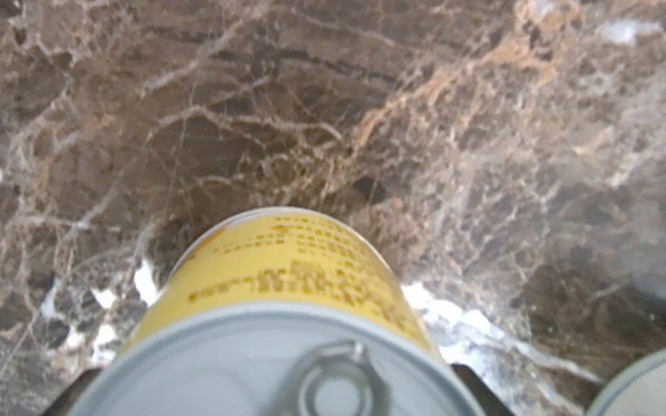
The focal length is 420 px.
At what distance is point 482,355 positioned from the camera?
136 mm

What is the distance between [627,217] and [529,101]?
0.135 feet

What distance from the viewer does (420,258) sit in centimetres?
12.9

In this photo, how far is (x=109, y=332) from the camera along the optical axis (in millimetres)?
126

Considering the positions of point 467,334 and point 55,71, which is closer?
point 55,71

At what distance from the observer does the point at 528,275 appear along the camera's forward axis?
0.436 ft

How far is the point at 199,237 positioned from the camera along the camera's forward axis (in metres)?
0.122

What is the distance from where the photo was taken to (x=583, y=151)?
0.417 ft

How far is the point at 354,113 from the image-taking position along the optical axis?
11.9 cm

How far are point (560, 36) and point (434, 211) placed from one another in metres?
0.056

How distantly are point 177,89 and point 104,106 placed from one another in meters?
0.022

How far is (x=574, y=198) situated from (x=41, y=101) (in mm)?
154

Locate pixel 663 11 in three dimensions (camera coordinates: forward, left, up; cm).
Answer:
(12.1, -8.8, 5.0)

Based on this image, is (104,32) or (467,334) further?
(467,334)

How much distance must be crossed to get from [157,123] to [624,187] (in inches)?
5.21

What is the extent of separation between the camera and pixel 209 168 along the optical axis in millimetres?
119

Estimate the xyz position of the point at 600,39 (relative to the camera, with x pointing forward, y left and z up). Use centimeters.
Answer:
(12.1, -7.1, 4.4)

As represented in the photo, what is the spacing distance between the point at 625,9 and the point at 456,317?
9.2 centimetres

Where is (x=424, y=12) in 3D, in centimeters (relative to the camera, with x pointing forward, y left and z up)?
(11.5, -2.5, 5.1)

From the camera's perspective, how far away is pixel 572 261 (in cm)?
13.3
